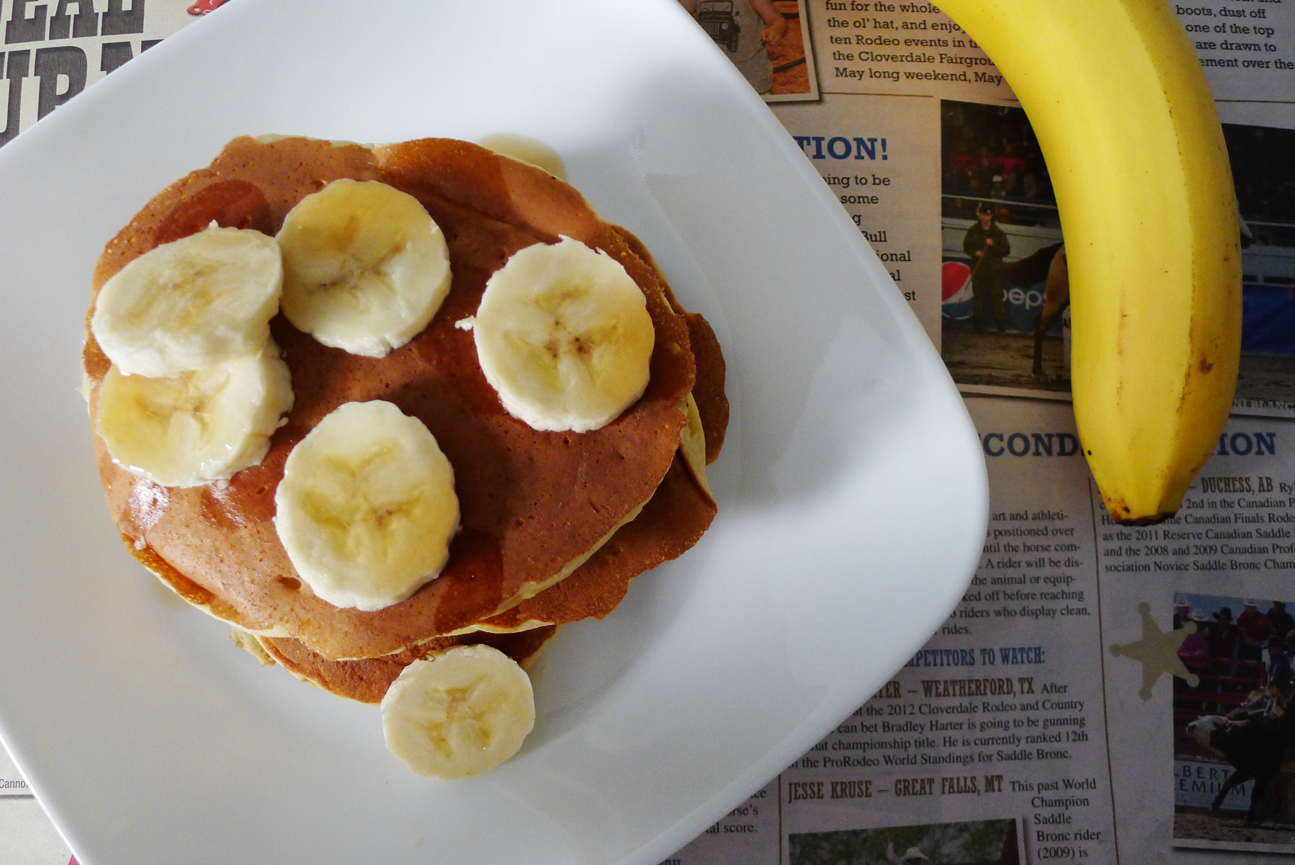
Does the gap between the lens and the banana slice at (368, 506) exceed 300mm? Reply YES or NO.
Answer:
NO
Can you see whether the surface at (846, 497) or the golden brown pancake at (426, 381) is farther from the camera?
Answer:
the surface at (846, 497)
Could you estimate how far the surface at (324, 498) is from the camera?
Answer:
roughly 167mm
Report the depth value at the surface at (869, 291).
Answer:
roughly 208mm
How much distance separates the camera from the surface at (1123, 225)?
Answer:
roughly 211mm
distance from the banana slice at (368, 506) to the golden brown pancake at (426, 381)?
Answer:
roughly 27mm
